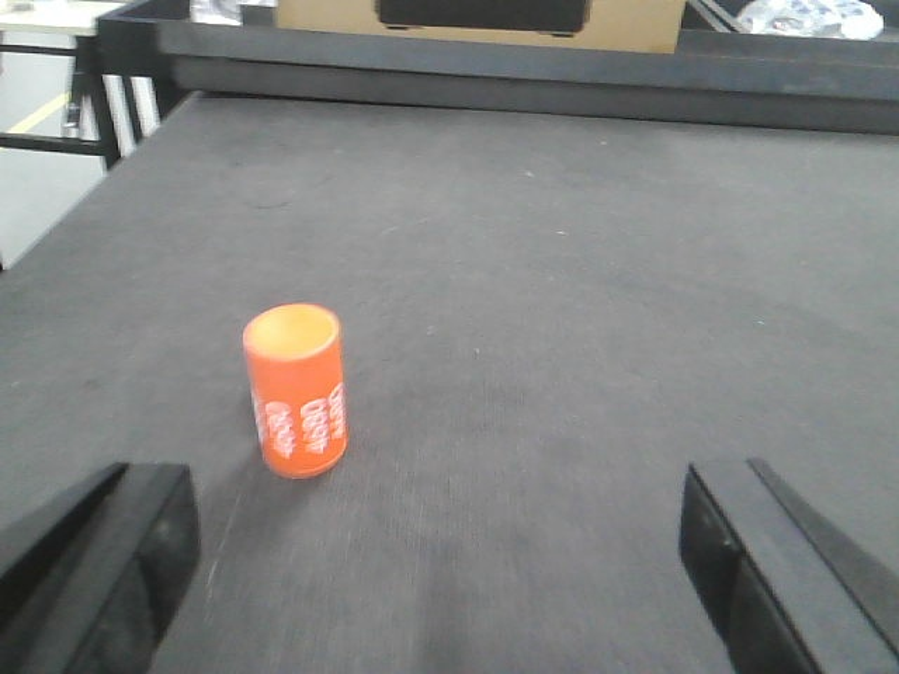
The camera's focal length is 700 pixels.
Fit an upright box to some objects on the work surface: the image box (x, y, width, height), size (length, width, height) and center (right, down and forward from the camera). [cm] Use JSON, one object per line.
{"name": "orange cylindrical can", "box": [243, 303, 105, 174], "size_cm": [4.4, 4.1, 7.9], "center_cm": [-7.6, 3.1, 35.4]}

